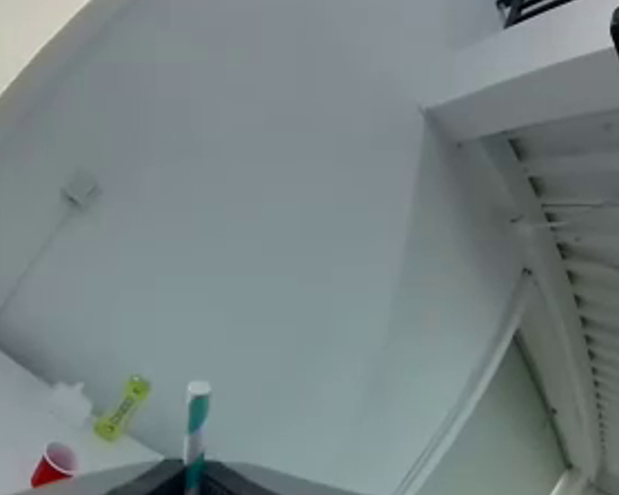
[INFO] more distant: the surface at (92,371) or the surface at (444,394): surface at (444,394)
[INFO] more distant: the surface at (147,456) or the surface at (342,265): surface at (342,265)
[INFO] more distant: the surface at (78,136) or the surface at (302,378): surface at (302,378)
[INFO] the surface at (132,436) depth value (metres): 0.807
